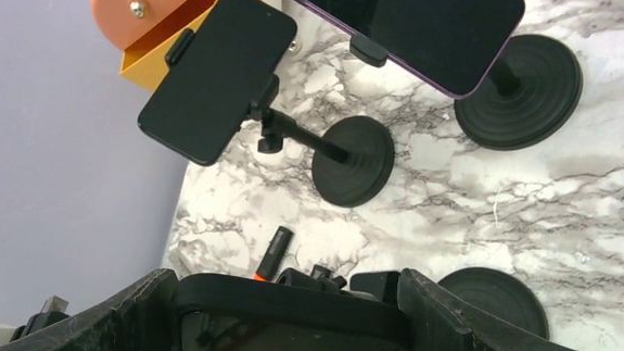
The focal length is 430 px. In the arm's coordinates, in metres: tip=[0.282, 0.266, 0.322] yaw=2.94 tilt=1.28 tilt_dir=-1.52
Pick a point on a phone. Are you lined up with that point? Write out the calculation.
Phone: at (444, 19)
Spot straight below the gripper: (287, 281)
Error right in the picture ≈ 0.034 m
Error up in the picture ≈ 0.171 m
Picture right, in the arm's axes = (cos(yaw), sin(yaw)) = (cos(2.94), sin(2.94)) = (-0.980, 0.200)
Picture up, in the arm's axes = (-sin(yaw), cos(yaw)) = (-0.200, -0.980)
Move = error right * picture right + error up * picture up = 0.034 * (-0.980, 0.200) + 0.171 * (-0.200, -0.980) = (-0.068, -0.161) m
New position = tip + move = (0.282, 0.266) + (-0.068, -0.161) = (0.214, 0.105) m
Length of the move = sqrt((-0.068)^2 + (-0.161)^2) = 0.175 m
Lined up (within 0.02 m)? 0.175 >= 0.02, so no
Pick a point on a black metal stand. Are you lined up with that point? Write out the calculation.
Black metal stand: at (529, 97)
Spot straight below the gripper: (287, 281)
Error right in the picture ≈ 0.044 m
Error up in the picture ≈ 0.202 m
Picture right, in the arm's axes = (cos(yaw), sin(yaw)) = (cos(2.94), sin(2.94)) = (-0.980, 0.200)
Picture up, in the arm's axes = (-sin(yaw), cos(yaw)) = (-0.200, -0.980)
Move = error right * picture right + error up * picture up = 0.044 * (-0.980, 0.200) + 0.202 * (-0.200, -0.980) = (-0.084, -0.189) m
New position = tip + move = (0.282, 0.266) + (-0.084, -0.189) = (0.198, 0.077) m
Length of the move = sqrt((-0.084)^2 + (-0.189)^2) = 0.207 m
Lined up (within 0.02 m)? 0.207 >= 0.02, so no
